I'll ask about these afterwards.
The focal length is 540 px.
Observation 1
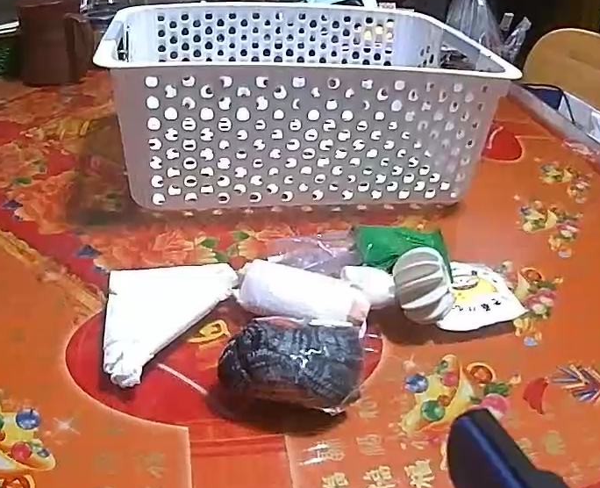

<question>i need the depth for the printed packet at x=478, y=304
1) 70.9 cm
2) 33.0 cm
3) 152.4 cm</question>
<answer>2</answer>
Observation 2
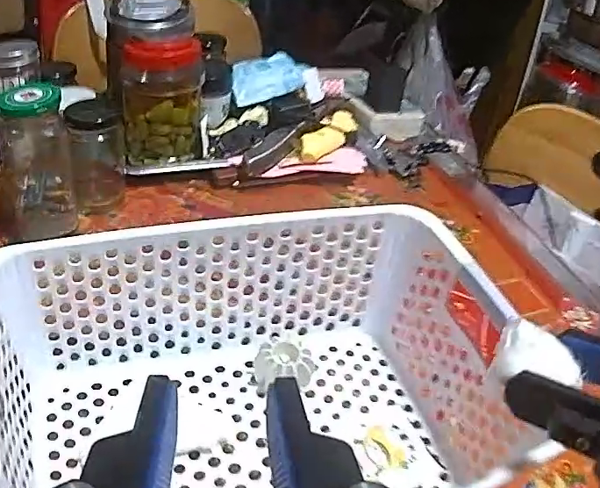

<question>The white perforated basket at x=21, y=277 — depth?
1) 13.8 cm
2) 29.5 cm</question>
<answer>2</answer>
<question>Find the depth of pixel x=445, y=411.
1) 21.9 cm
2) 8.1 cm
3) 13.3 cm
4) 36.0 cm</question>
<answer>4</answer>
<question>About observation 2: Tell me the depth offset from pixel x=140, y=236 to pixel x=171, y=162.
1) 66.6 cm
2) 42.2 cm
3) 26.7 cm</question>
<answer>3</answer>
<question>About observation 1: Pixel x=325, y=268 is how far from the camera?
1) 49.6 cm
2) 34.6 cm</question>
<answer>2</answer>
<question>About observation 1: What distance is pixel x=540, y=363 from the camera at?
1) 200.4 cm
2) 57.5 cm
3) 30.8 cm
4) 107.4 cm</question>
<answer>3</answer>
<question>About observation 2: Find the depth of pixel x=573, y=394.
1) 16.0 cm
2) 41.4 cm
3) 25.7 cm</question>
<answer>1</answer>
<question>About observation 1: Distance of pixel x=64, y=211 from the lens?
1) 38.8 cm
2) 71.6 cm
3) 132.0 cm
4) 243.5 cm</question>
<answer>1</answer>
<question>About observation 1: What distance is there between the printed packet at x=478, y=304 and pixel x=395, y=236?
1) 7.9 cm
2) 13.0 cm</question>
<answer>1</answer>
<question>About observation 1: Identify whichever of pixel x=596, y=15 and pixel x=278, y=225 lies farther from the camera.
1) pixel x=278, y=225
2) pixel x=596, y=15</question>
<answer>2</answer>
